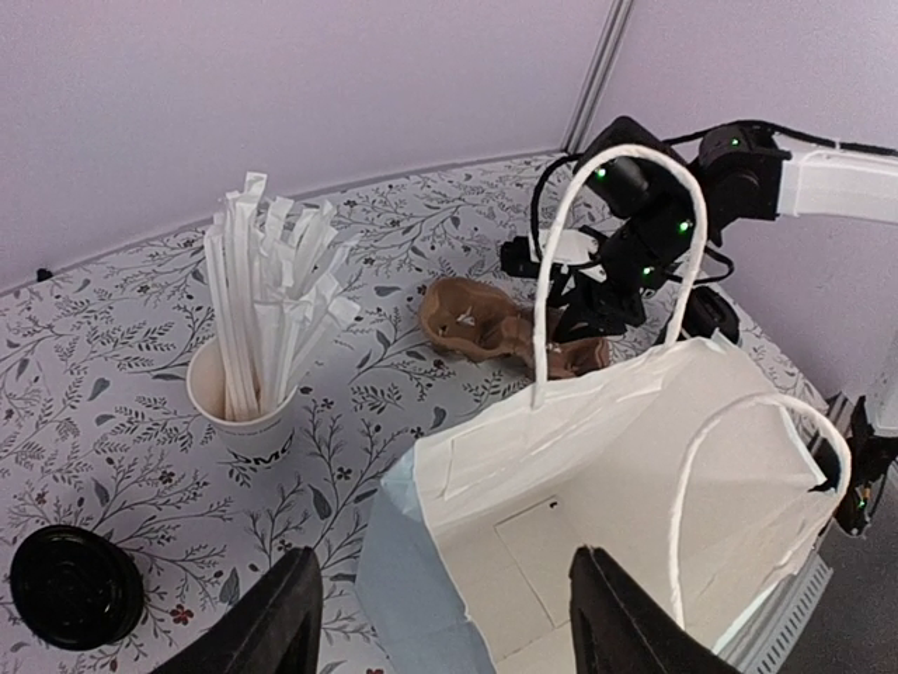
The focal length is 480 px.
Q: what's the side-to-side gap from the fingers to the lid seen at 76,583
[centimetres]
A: 26 to the left
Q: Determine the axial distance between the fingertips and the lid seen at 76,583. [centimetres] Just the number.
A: 7
